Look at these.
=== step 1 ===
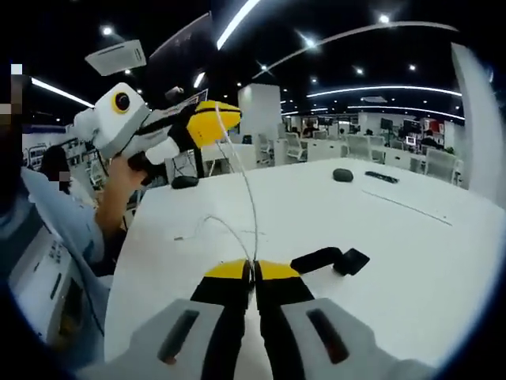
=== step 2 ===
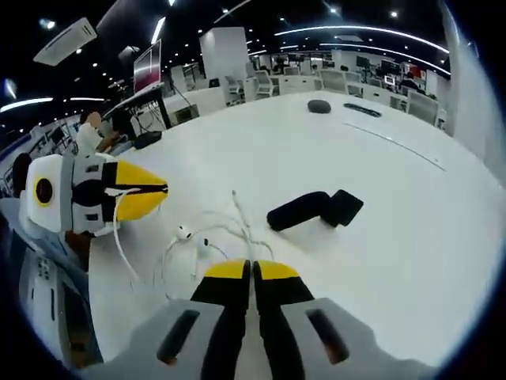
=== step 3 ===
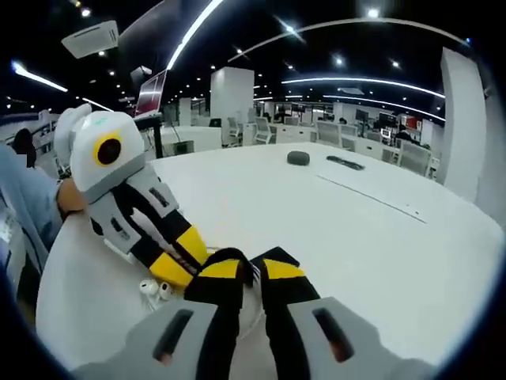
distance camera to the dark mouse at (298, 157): 50 cm.
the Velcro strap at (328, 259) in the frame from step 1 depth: 15 cm.
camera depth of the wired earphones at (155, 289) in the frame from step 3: 11 cm.
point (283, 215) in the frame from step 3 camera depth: 24 cm.
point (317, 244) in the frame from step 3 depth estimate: 18 cm.
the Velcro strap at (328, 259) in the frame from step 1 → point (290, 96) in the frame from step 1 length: 577 cm.
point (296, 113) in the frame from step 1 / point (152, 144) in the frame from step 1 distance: 571 cm.
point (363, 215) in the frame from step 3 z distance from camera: 24 cm.
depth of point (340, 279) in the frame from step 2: 11 cm.
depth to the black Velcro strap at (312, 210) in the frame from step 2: 13 cm.
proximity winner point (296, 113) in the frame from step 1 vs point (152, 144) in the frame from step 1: Point (152, 144) in the frame from step 1.
